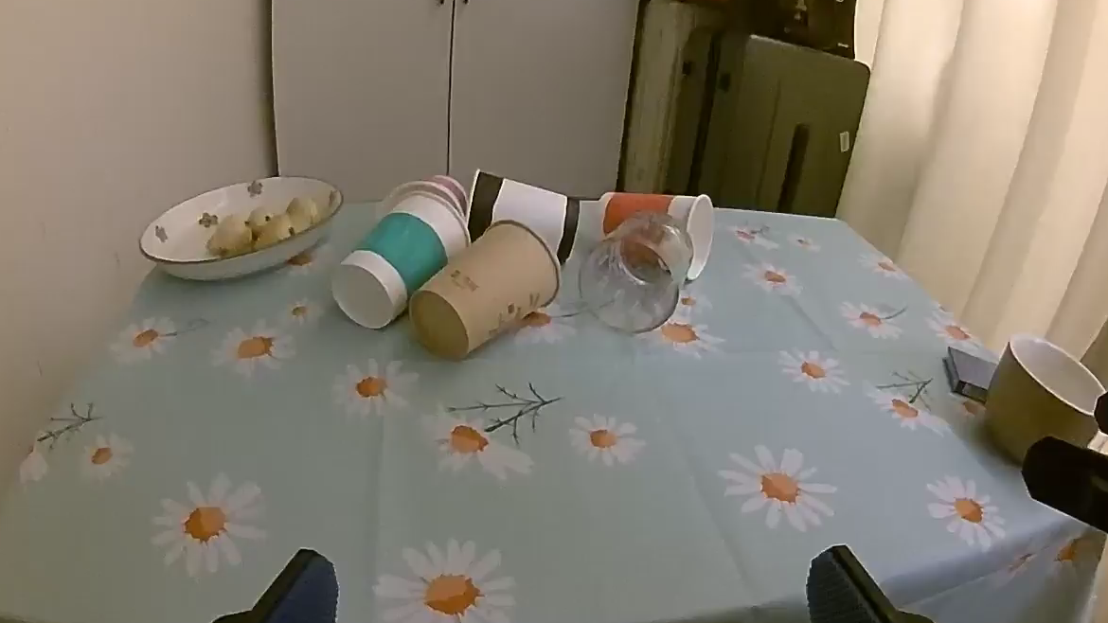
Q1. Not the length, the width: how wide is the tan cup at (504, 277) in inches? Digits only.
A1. 2.3

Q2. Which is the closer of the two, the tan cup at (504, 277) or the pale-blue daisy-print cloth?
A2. pale-blue daisy-print cloth

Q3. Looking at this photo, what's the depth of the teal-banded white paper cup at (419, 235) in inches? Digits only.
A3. 15.4

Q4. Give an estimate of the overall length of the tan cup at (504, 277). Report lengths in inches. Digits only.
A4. 4.2

